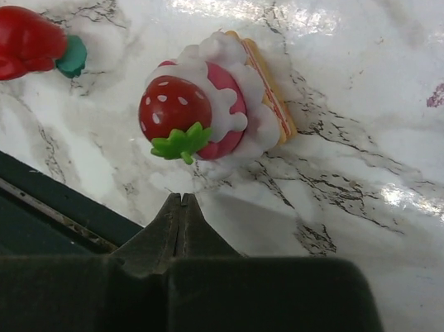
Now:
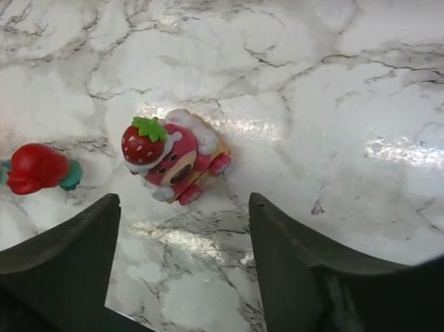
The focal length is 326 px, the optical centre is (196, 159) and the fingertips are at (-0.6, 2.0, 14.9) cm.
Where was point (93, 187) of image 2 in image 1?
[102, 72]
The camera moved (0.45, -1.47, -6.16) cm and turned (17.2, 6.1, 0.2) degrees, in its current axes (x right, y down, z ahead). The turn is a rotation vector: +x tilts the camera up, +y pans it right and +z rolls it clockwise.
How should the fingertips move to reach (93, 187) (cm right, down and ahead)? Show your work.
In image 1: (102, 72)
Lens distortion: small
Corrected for the turn = (102, 72) rotated by (-17.2, -6.1, -0.2) degrees = (67, 171)
Disparity in x = 67 - 93 = -26 px
Pixels from centre = 67 - 196 = -129 px
Depth = (focal length * move right - pixels from centre * move ahead) / disparity = (326 * 0.45 - (-129) * (-6.16)) / (-26) = (146.7 - 794.64) / (-26) = -647.94 / (-26) = 24.9 cm
Right of the camera = (x - centre x) * depth / focal length = (93 - 196) * 24.9 / 326 = -7.9 cm
Down from the camera = (y - centre y) * depth / focal length = (187 - 159) * 24.9 / 326 = 2.1 cm
Offset = (right, down, depth) - fingertips = (-7.9, 2.1, 24.9) - (-0.6, 2.0, 14.9) = (-7.3, 0.1, 10.0) cm
Between the fingers? no
